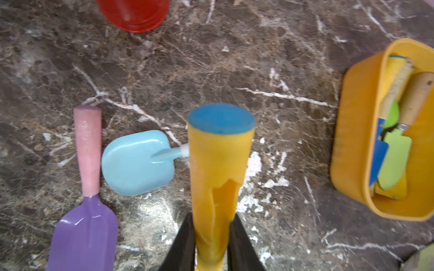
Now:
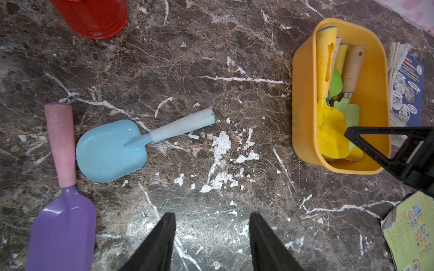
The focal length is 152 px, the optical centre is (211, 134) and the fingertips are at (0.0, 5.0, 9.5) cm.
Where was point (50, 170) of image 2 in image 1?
[73, 174]
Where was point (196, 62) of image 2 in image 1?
[236, 71]
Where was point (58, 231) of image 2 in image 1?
[80, 238]
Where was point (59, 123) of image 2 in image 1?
[87, 129]
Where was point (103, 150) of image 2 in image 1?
[129, 160]
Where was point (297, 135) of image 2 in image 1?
[339, 166]
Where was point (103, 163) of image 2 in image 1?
[129, 173]
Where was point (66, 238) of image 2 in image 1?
[87, 248]
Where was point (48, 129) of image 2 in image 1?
[75, 134]
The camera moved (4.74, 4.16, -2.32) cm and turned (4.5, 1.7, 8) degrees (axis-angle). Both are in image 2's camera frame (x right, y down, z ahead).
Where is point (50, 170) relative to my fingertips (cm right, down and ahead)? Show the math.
In image 1: (73, 174)
Lens distortion: small
Corrected for the turn = (73, 174) rotated by (-4.5, -1.7, -8) degrees = (68, 209)
Shift in y = 209 - 170 = 39 px
Pixels from centre = 209 - 134 = 75 px
Depth = (focal length * move down - pixels from centre * move ahead) / shift = (152 * 4.16 - 75 * (-2.32)) / 39 = (632.32 - (-174)) / 39 = 806.32 / 39 = 20.7 cm
Right of the camera ≈ -22.0 cm
Down from the camera ≈ 4.5 cm
From the fingertips = (right, down, depth) - fingertips = (-22.0, 4.5, 20.7) - (0.0, 5.0, 9.5) = (-22.0, -0.5, 11.2) cm
Between the fingers? no
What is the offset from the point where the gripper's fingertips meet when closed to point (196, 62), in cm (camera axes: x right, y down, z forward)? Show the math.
In image 1: (236, 71)
Lens distortion: small
Corrected for the turn = (236, 71) rotated by (-4.5, -1.7, -8) degrees = (223, 82)
Shift in x = 223 - 196 = 27 px
Pixels from centre = 223 - 211 = 12 px
Depth = (focal length * move right - pixels from centre * move ahead) / shift = (152 * 4.74 - 12 * (-2.32)) / 27 = (720.48 - (-27.84)) / 27 = 748.32 / 27 = 27.7 cm
Right of the camera ≈ -2.8 cm
Down from the camera ≈ -12.3 cm
From the fingertips = (right, down, depth) - fingertips = (-2.8, -12.3, 27.7) - (0.0, 5.0, 9.5) = (-2.8, -17.3, 18.2) cm
Between the fingers? no
